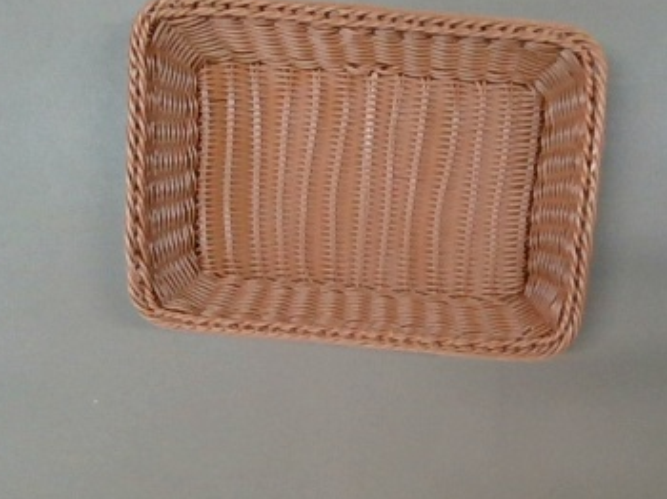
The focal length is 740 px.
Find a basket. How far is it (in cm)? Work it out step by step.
Position in the image: (372, 178)
Edge pixels: (128, 155), (595, 197)
Apparent size = sqrt((595 - 128)^2 + (197 - 155)^2) = 469 px
Actual size ≈ 34.4 cm
Depth = focal length * actual size / apparent size = 740 * 34.4 / 469 = 54.3 cm
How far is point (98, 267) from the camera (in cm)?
61.4
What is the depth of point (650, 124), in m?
0.592
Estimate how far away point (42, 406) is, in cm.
63.4
